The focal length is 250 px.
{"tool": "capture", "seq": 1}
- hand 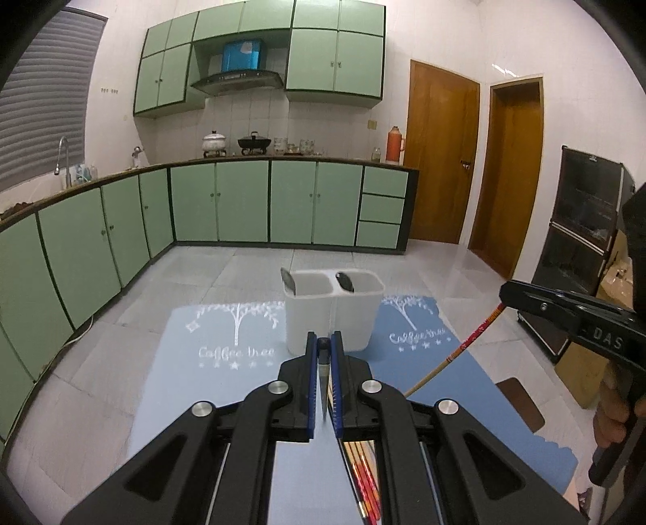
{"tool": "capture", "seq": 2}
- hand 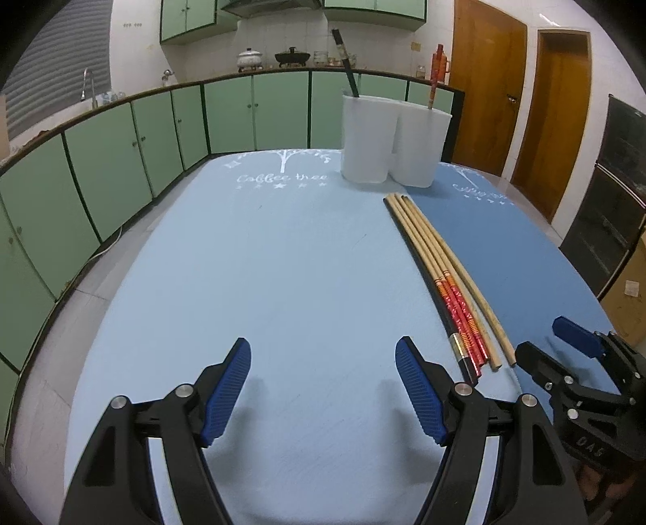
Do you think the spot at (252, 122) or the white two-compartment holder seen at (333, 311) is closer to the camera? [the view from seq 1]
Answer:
white two-compartment holder seen at (333, 311)
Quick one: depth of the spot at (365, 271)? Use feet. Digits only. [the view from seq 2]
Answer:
0.7
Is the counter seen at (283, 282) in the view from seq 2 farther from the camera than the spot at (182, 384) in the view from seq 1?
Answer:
no
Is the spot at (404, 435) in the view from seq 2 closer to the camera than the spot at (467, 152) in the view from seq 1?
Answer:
yes
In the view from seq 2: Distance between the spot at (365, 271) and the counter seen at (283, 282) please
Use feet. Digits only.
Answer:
0.2
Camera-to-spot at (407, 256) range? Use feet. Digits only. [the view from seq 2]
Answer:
0.7
